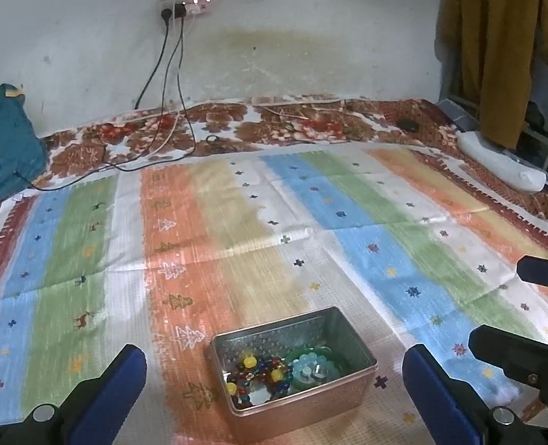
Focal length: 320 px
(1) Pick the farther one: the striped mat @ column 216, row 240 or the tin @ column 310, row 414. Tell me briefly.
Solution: I'd go with the striped mat.
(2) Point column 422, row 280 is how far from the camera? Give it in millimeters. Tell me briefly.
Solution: It's roughly 470 mm from the lens.
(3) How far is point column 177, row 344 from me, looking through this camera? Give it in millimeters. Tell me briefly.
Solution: About 346 mm.
